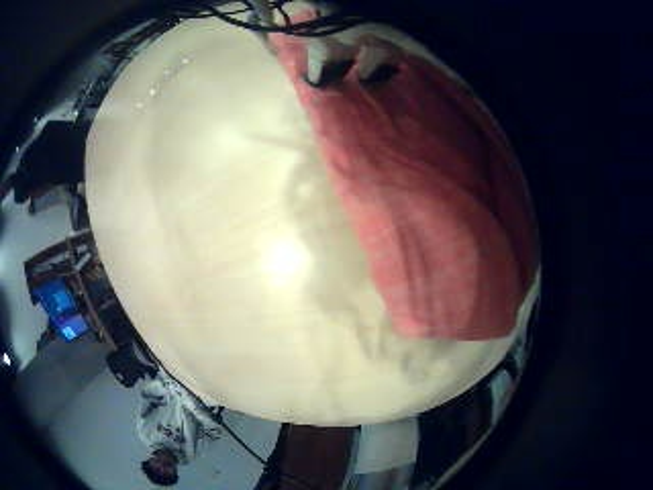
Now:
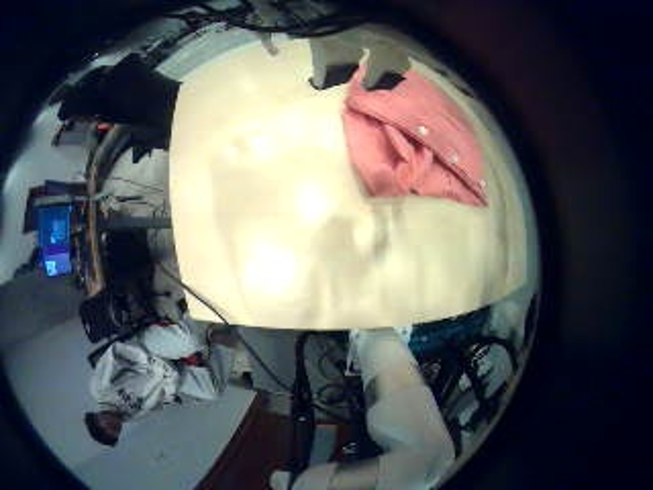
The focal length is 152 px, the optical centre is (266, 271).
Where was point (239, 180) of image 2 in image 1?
[140, 279]
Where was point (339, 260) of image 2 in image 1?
[309, 391]
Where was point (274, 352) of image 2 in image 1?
hidden
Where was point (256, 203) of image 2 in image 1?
[168, 313]
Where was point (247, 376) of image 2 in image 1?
hidden
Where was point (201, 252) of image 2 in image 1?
[159, 349]
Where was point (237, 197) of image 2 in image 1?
[149, 301]
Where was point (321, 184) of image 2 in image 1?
[234, 285]
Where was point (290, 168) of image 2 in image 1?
[174, 256]
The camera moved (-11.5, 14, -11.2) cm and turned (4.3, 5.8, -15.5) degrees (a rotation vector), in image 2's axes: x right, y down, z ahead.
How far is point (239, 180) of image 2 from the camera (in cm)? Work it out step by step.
Match in image 1: (140, 279)
Lens distortion: too large to triangulate
Depth ≈ 24.5 cm
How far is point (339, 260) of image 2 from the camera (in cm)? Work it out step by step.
Match in image 1: (309, 391)
Lens distortion: too large to triangulate
Depth ≈ 21.9 cm
